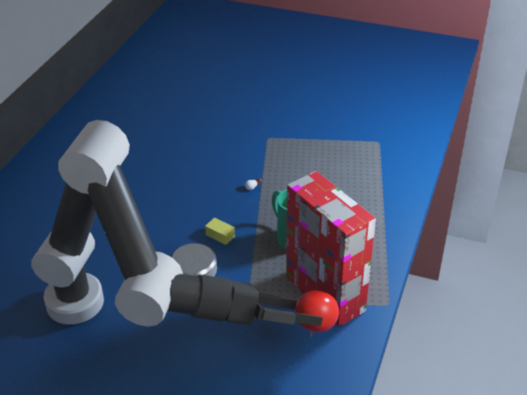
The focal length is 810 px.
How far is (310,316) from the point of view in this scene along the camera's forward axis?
124.0 centimetres

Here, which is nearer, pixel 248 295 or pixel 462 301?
pixel 248 295

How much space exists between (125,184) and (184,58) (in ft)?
3.15

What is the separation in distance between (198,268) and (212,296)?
10.15 inches

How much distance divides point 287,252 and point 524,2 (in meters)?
1.27

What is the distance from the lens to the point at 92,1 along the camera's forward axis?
170.62 inches

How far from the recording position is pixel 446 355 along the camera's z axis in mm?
2497

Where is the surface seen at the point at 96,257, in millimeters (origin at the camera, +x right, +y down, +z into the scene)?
(-316, 115, 1529)

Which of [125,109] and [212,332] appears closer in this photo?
[212,332]

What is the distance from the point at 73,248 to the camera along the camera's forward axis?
1308 millimetres

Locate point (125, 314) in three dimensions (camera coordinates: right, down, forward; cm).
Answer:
(-20.4, 17.4, 119.5)

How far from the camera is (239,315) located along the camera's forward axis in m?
1.22

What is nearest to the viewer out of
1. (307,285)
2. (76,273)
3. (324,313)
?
(324,313)

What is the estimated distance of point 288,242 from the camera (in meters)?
1.42

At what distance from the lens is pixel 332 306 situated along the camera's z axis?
1264mm

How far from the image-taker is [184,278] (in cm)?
120.6

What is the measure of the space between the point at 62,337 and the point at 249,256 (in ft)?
1.23

